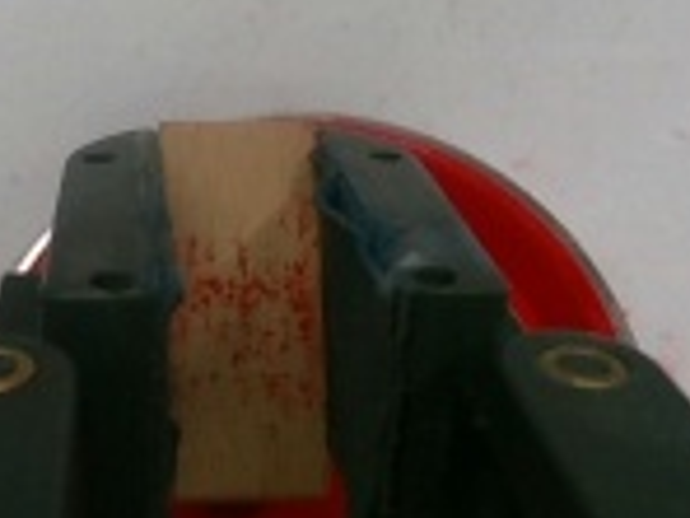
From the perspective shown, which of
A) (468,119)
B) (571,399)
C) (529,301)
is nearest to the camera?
(571,399)

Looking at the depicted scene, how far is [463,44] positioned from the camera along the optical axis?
0.489 ft

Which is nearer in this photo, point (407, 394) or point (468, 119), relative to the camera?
point (407, 394)

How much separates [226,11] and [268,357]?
6.6 cm

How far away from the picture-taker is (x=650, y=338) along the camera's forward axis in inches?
5.40

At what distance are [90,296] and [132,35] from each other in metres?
0.08

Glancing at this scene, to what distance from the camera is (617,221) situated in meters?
0.14

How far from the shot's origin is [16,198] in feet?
0.46

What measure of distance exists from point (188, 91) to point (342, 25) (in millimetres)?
24

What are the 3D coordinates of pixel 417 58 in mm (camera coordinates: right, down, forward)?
(10, -28, 148)

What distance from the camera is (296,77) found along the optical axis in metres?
0.15

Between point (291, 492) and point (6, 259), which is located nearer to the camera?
point (291, 492)

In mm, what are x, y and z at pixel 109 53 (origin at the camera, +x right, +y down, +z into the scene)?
(-35, -30, 146)

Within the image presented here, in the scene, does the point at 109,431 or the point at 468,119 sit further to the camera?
the point at 468,119

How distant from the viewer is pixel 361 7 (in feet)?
0.49

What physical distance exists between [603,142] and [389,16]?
0.04m

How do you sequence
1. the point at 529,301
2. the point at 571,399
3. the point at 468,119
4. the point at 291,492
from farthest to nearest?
the point at 468,119
the point at 529,301
the point at 291,492
the point at 571,399

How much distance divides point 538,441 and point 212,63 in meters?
0.09

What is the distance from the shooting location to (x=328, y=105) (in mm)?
145

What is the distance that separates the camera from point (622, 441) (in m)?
0.07

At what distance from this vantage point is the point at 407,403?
0.09 metres

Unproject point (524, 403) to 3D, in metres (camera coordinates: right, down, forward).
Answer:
(0.013, 0.011, 0.078)

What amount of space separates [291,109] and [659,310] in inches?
2.19
